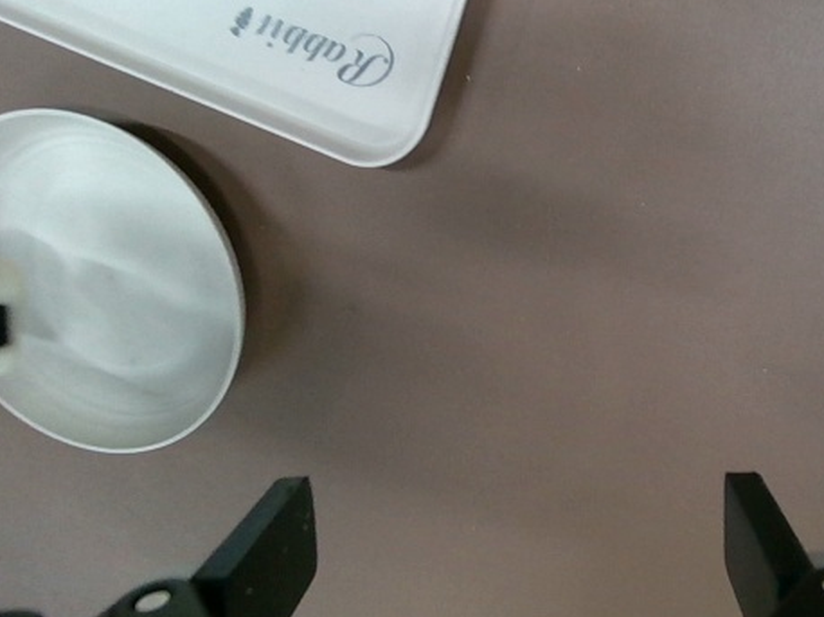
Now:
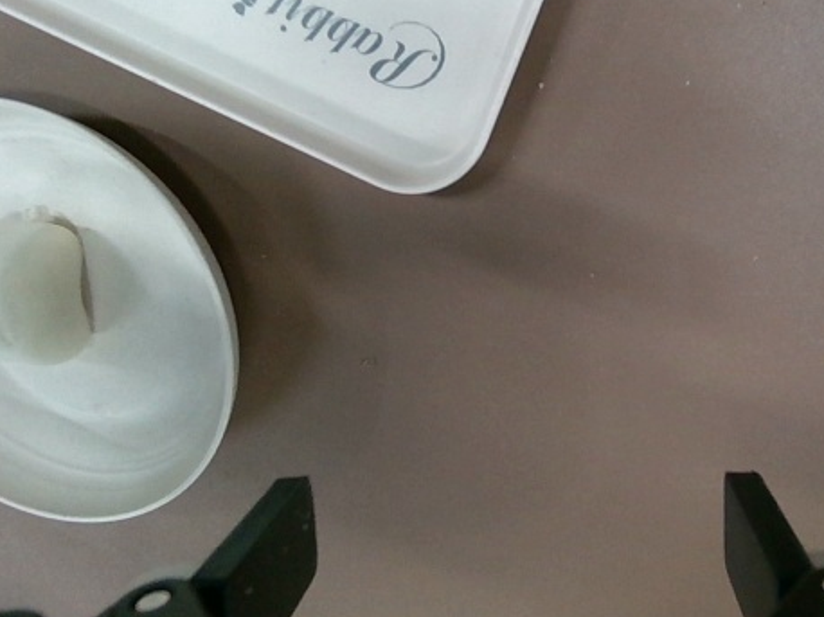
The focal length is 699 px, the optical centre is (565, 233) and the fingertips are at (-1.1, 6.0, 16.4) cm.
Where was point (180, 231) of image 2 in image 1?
[195, 209]
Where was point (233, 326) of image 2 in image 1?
[240, 286]
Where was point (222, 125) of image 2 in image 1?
[225, 122]
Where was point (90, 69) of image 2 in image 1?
[121, 84]
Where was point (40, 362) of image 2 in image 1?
[88, 327]
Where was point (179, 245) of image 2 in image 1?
[194, 221]
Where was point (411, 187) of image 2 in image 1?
[370, 162]
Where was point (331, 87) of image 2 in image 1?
[308, 88]
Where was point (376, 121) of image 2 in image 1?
[342, 112]
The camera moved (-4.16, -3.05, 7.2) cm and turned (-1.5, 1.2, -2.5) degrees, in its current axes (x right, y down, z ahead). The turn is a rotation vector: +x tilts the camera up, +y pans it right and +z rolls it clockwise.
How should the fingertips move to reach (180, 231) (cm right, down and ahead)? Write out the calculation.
Same point in image 1: (195, 209)
Lens distortion: small
Corrected for the turn = (195, 209) rotated by (1.5, -1.2, 2.5) degrees = (177, 174)
Disparity in y = 174 - 231 = -57 px
Pixels from centre = 174 - 233 = -59 px
Depth = (focal length × move down - pixels from centre × move ahead) / disparity = (699 × (-3.05) - (-59) × 7.2) / (-57) = (-2131.95 - (-424.8)) / (-57) = -1707.15 / (-57) = 30.0 cm
Right of the camera ≈ -16.7 cm
Down from the camera ≈ -0.1 cm
From the fingertips = (right, down, depth) - fingertips = (-16.7, -0.1, 30.0) - (-1.1, 6.0, 16.4) = (-15.6, -6.1, 13.6) cm
Between the fingers? no
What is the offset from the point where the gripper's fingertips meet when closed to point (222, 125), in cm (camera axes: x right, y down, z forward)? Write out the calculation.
Same point in image 1: (225, 122)
Lens distortion: small
Corrected for the turn = (225, 122) rotated by (1.5, -1.2, 2.5) degrees = (211, 87)
Disparity in y = 87 - 125 = -38 px
Pixels from centre = 87 - 233 = -146 px
Depth = (focal length × move down - pixels from centre × move ahead) / disparity = (699 × (-3.05) - (-146) × 7.2) / (-38) = (-2131.95 - (-1051.2)) / (-38) = -1080.75 / (-38) = 28.4 cm
Right of the camera ≈ -14.1 cm
Down from the camera ≈ -4.4 cm
From the fingertips = (right, down, depth) - fingertips = (-14.1, -4.4, 28.4) - (-1.1, 6.0, 16.4) = (-13.0, -10.4, 12.0) cm
Between the fingers? no
